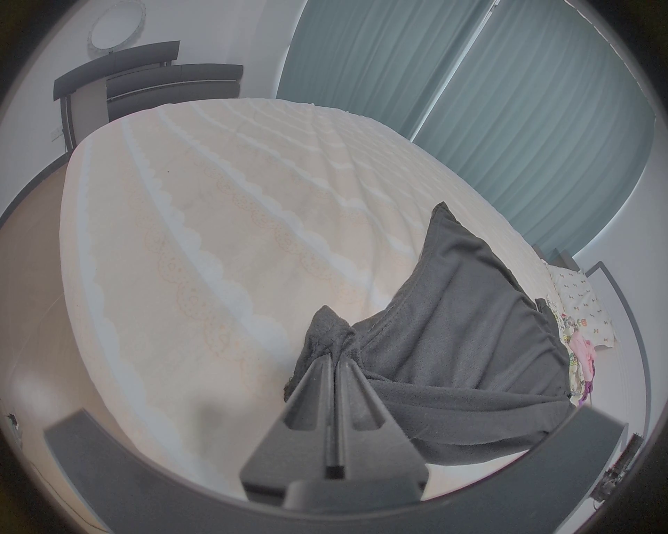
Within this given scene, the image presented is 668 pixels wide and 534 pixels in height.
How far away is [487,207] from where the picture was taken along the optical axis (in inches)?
28.24

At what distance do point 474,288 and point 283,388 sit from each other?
0.225m

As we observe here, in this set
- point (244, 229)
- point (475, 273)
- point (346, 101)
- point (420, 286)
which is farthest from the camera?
point (346, 101)

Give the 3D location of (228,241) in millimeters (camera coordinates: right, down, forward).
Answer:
(-75, -18, 116)

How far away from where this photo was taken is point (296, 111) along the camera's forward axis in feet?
1.397

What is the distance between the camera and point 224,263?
106 millimetres

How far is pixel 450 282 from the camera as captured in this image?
176 mm

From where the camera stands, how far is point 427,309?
138 millimetres

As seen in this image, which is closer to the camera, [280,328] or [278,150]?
[280,328]

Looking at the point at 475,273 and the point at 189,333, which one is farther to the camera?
the point at 475,273

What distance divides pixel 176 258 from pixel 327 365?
0.113m

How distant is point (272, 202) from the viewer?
15.6 cm

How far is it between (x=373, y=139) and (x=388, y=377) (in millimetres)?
626

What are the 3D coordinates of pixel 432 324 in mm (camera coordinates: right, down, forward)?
(82, 48, 134)

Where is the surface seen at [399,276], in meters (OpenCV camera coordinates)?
(0.060, 0.008, 0.158)

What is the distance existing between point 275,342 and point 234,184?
150mm

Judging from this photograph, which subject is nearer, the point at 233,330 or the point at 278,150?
the point at 233,330

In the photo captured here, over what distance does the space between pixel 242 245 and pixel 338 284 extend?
73 millimetres

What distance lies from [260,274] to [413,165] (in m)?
0.559

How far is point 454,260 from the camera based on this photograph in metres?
0.201

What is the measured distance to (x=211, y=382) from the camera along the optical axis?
6.8 cm

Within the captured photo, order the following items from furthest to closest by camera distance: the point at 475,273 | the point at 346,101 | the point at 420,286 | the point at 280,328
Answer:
the point at 346,101 > the point at 475,273 > the point at 420,286 > the point at 280,328

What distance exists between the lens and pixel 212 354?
2.99 inches
